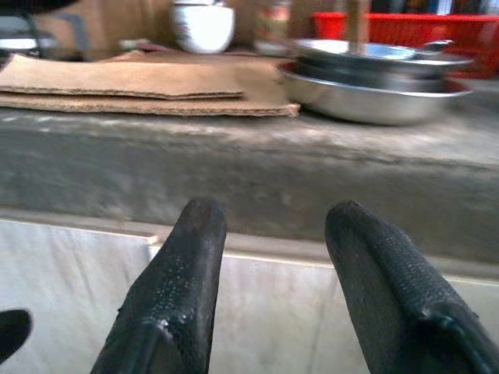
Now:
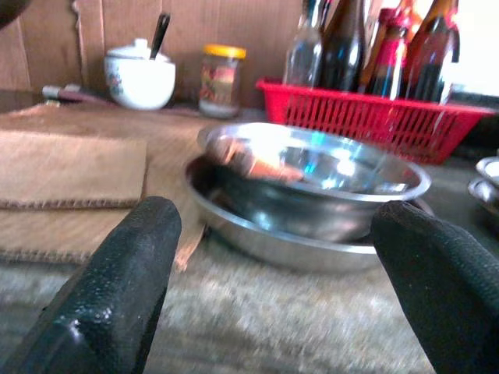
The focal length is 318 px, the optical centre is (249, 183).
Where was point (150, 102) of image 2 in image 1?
[214, 45]
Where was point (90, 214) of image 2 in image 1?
[216, 101]
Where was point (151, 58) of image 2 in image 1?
[212, 4]
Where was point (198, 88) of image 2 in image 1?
[252, 31]
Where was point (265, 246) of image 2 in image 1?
[346, 104]
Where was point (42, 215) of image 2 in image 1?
[185, 102]
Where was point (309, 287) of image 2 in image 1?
[377, 132]
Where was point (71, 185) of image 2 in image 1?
[194, 89]
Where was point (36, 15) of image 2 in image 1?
out of view
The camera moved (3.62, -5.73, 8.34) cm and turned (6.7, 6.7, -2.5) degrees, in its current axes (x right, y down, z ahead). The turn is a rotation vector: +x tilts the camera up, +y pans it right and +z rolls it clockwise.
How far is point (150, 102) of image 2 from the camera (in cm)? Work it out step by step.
Match in image 1: (214, 45)
Lens distortion: small
Without the rotation = (214, 45) rotated by (-6.7, -6.7, 2.5) degrees = (183, 83)
Shift in x = 183 - 150 = 33 px
Pixels from centre = 183 - 249 = -66 px
Depth = (focal length · move right - pixels from centre · move ahead) / shift = (318 · 3.62 - (-66) · 8.34) / 33 = (1151.16 - (-550.44)) / 33 = 1701.6 / 33 = 51.6 cm
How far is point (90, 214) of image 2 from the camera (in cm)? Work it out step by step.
Match in image 1: (216, 101)
Lens distortion: small
Without the rotation = (216, 101) rotated by (-6.7, -6.7, 2.5) degrees = (182, 136)
Shift in x = 182 - 90 = 92 px
Pixels from centre = 182 - 249 = -67 px
Depth = (focal length · move right - pixels from centre · move ahead) / shift = (318 · 3.62 - (-67) · 8.34) / 92 = (1151.16 - (-558.78)) / 92 = 1709.94 / 92 = 18.6 cm
